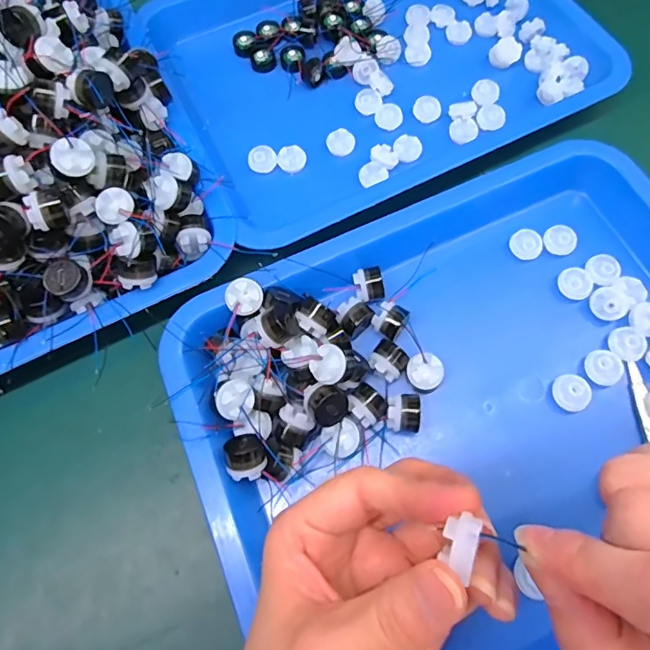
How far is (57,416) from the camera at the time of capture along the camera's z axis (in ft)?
1.044

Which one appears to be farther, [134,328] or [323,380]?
[134,328]

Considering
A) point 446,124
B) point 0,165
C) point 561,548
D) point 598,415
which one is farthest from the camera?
point 446,124

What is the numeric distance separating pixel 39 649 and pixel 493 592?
249 millimetres

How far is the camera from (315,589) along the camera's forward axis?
0.625 feet

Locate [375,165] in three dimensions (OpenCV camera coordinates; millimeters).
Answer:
(37, -117, 354)

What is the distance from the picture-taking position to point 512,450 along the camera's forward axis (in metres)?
0.298

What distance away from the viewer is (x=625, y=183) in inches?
12.53

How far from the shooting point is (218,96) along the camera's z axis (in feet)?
1.303

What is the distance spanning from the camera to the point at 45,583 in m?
0.299

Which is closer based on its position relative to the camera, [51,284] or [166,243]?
[51,284]

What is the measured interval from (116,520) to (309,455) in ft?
0.384

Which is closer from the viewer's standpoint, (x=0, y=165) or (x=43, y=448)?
(x=0, y=165)

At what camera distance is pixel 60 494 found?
314 mm

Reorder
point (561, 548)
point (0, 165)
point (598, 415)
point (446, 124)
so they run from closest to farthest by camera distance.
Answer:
point (561, 548) < point (0, 165) < point (598, 415) < point (446, 124)

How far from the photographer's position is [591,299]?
0.318 metres

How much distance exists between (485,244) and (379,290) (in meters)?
0.083

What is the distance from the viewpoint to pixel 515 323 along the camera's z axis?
12.72 inches

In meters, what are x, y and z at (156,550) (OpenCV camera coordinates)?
(-0.092, 0.122, 0.302)

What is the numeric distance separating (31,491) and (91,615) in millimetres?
76

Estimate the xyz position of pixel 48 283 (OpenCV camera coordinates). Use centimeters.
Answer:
(-15.4, -2.5, 29.0)

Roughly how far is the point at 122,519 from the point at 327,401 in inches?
5.39

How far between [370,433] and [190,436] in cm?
10.3
